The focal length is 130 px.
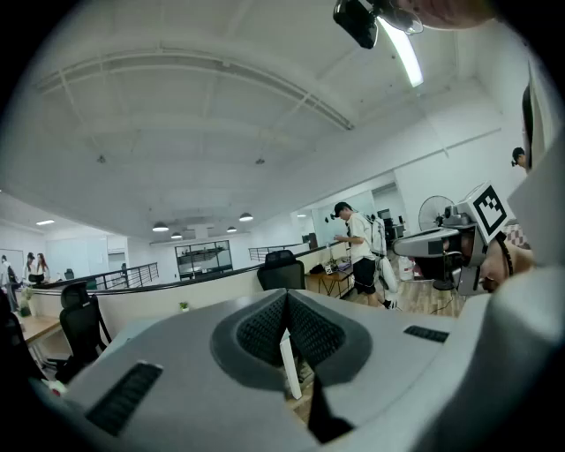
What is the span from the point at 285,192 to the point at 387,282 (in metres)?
4.002

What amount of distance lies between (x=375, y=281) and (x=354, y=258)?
1.220ft

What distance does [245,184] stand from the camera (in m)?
4.744

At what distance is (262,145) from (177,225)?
5571 mm

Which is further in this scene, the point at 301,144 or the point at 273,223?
the point at 273,223

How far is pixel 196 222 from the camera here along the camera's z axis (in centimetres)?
583.7

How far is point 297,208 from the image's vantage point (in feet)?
14.626

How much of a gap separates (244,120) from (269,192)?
3.215 meters

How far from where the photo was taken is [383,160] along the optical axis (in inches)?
82.56

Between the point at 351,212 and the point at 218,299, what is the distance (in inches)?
71.86

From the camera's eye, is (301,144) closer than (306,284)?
No

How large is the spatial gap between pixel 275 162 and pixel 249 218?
2297 millimetres

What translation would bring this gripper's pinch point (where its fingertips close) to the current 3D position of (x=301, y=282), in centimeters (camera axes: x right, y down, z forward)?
(17.6, 60.3, 129.0)

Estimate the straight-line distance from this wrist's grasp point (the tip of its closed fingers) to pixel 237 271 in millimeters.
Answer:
1410

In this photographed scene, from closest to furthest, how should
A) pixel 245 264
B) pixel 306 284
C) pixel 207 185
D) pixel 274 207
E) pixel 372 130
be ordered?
pixel 306 284 → pixel 372 130 → pixel 207 185 → pixel 274 207 → pixel 245 264

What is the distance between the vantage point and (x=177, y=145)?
2.161 meters

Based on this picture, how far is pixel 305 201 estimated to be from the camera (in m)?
3.943

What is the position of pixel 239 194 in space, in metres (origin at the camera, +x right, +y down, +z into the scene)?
(-1.875, -1.217, 5.309)

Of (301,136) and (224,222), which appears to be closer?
(301,136)

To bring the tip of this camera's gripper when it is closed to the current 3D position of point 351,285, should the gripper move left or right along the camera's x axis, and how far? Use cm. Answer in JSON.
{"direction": "right", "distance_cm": 133.2}

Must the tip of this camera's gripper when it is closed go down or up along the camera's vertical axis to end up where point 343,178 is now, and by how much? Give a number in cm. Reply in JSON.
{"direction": "up", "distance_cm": 111.9}

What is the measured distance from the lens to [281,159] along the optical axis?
3.800m

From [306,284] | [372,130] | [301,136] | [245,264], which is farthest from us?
[245,264]

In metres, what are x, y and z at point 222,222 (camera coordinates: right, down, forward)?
(-3.096, -0.048, 6.311)

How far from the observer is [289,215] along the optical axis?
16.941ft

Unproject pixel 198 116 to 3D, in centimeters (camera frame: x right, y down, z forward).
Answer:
(-155.4, -193.8, 174.7)

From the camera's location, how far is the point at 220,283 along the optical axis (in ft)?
3.925
